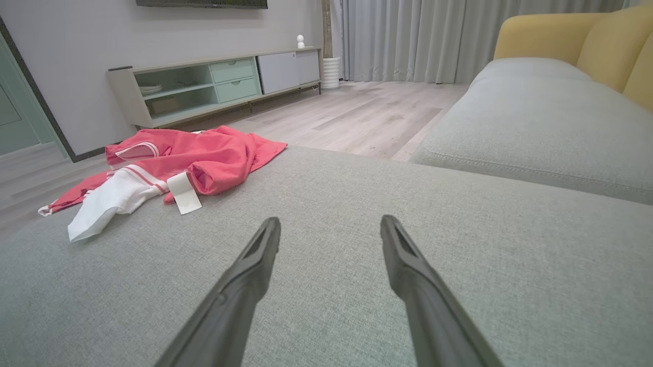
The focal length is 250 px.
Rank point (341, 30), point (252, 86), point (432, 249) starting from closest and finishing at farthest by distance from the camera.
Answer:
point (432, 249)
point (252, 86)
point (341, 30)

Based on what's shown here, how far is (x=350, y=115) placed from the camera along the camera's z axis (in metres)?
2.077

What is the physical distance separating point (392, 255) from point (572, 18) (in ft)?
9.339

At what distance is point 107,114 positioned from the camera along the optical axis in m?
1.652

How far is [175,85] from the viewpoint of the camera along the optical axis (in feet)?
6.229

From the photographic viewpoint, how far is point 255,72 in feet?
7.142

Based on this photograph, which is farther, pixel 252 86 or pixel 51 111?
pixel 252 86

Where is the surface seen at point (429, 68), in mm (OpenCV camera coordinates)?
(1286, -1714, 3142)

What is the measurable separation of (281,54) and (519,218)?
2.587m

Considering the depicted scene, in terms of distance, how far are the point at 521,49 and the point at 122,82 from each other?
2.974 meters

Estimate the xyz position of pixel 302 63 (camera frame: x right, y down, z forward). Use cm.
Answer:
(-26.0, -146.0, 259.1)

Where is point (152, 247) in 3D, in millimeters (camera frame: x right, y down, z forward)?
(-186, 46, 265)

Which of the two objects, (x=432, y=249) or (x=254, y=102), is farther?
(x=254, y=102)

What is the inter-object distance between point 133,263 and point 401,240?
27.8cm

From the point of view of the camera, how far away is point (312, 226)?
0.260 meters

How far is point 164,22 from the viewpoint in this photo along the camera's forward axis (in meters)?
1.763

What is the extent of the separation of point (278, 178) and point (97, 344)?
0.834ft

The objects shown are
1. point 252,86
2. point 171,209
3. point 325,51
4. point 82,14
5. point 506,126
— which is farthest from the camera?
point 325,51

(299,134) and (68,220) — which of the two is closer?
(68,220)

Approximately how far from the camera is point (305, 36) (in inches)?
114.34

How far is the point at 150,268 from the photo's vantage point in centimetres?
24.1

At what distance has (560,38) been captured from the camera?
181.0 cm

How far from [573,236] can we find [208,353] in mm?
298
